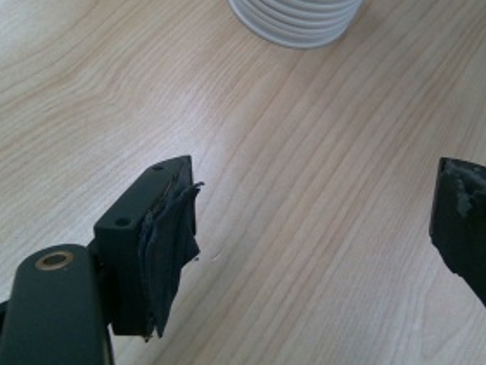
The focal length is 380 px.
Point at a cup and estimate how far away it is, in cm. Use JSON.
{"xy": [296, 6], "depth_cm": 17.2}
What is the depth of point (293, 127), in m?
0.18
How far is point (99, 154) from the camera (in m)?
0.15
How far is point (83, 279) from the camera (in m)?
0.06
